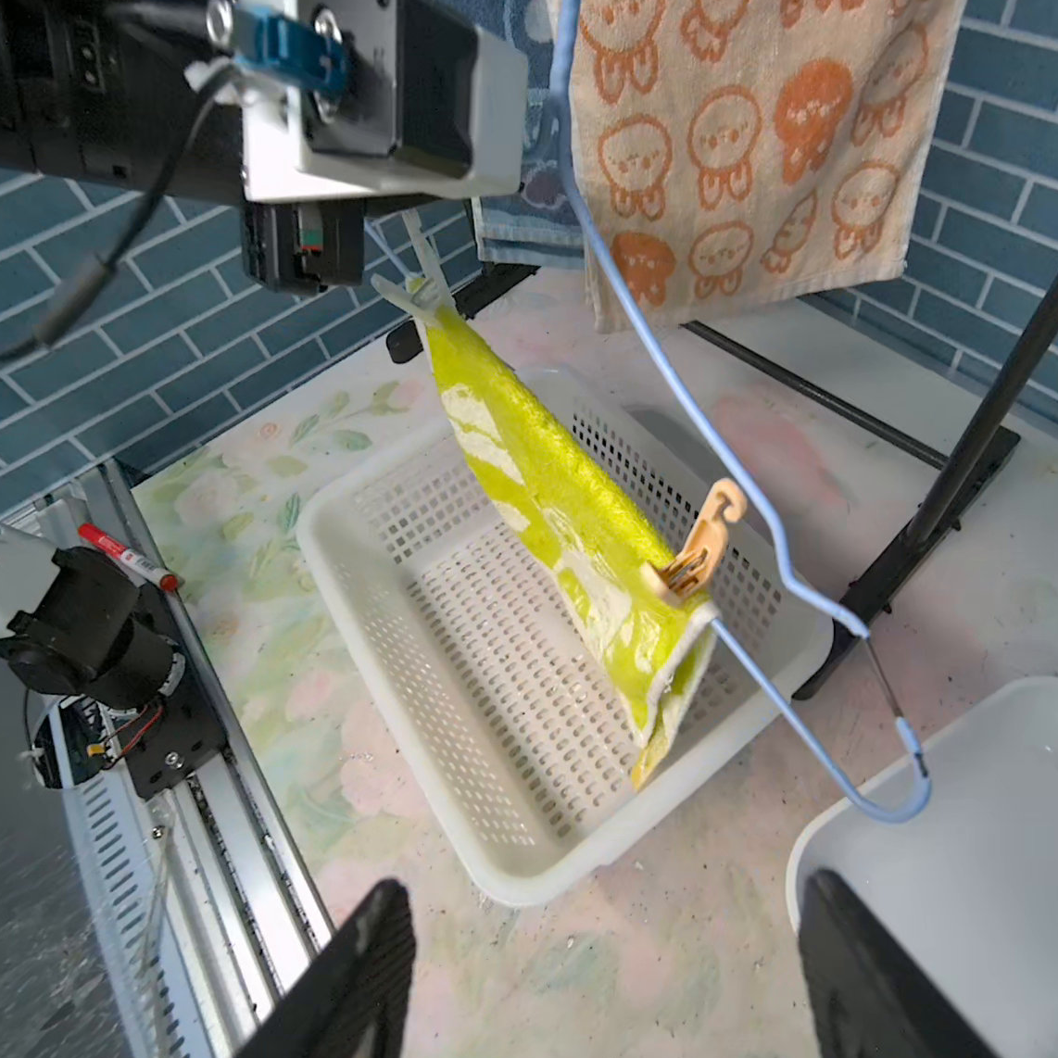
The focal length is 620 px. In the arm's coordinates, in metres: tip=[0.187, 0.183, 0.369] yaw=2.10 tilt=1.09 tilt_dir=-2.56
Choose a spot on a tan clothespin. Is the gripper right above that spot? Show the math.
Tan clothespin: pixel (697, 545)
Where the gripper would land: (648, 995)
Offset right in the picture ≈ 0.033 m
Offset up in the picture ≈ 0.140 m
Picture right, in the arm's axes = (cos(yaw), sin(yaw)) = (cos(2.10), sin(2.10)) = (-0.505, 0.863)
Picture up, in the arm's axes = (-sin(yaw), cos(yaw)) = (-0.863, -0.505)
Move = offset right · picture right + offset up · picture up = 0.033 · (-0.505, 0.863) + 0.140 · (-0.863, -0.505) = (-0.137, -0.042) m
New position = tip + move = (0.187, 0.183) + (-0.137, -0.042) = (0.050, 0.141) m
Length of the move = √((-0.137)² + (-0.042)²) = 0.143 m
Lined up (within 0.02 m)? 0.143 ≥ 0.02, so no
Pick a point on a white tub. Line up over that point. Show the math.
White tub: pixel (1056, 862)
Where the gripper would land: (648, 995)
Offset right in the picture ≈ 0.263 m
Offset up in the picture ≈ 0.066 m
Picture right, in the arm's axes = (cos(yaw), sin(yaw)) = (cos(2.10), sin(2.10)) = (-0.505, 0.863)
Picture up, in the arm's axes = (-sin(yaw), cos(yaw)) = (-0.863, -0.505)
Move = offset right · picture right + offset up · picture up = 0.263 · (-0.505, 0.863) + 0.066 · (-0.863, -0.505) = (-0.190, 0.194) m
New position = tip + move = (0.187, 0.183) + (-0.190, 0.194) = (-0.003, 0.377) m
Length of the move = √((-0.190)² + 0.194²) = 0.272 m
Lined up before moving (within 0.02 m)? 0.272 ≥ 0.02, so no
